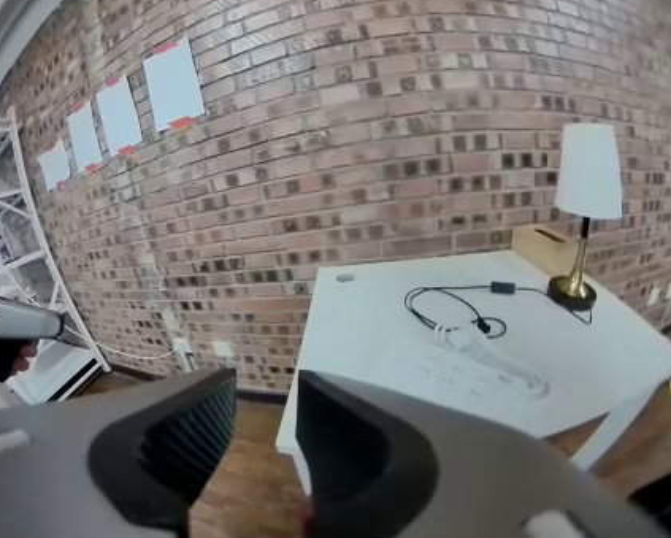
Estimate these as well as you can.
How much distance separates the camera from the surface at (137, 240)? Use a full sentence. The range from the camera to the surface at (137, 240) is 79.3 centimetres.
How far apart are the surface at (254, 46) and the surface at (457, 154) in real space, point to point? Use a full sentence. The Euclidean distance from the surface at (254, 46) to the surface at (457, 154) measures 69.9 centimetres.
Tell me how far into the scene the surface at (254, 46) sits, measured from the camera. Use a full sentence. Seen from the camera, the surface at (254, 46) lies at a depth of 52.9 centimetres.
depth of the surface at (457, 154)
Use a full sentence. Seen from the camera, the surface at (457, 154) lies at a depth of 67.8 centimetres.
Give me the depth of the surface at (176, 230). Use a full sentence. The surface at (176, 230) has a depth from the camera of 77.8 centimetres.
Of the surface at (360, 394) and the surface at (287, 362), which one is farther from the camera? Use a full sentence. For the surface at (287, 362) versus the surface at (360, 394), the deeper object is the surface at (287, 362).
What's the camera's distance to the surface at (164, 367)? Use a full sentence. Measured from the camera, the surface at (164, 367) is 112.0 centimetres away.
What is the distance between the surface at (287, 362) and the surface at (360, 394), measured point to point? Use a full sentence. The segment joining the surface at (287, 362) and the surface at (360, 394) has a length of 103.0 centimetres.
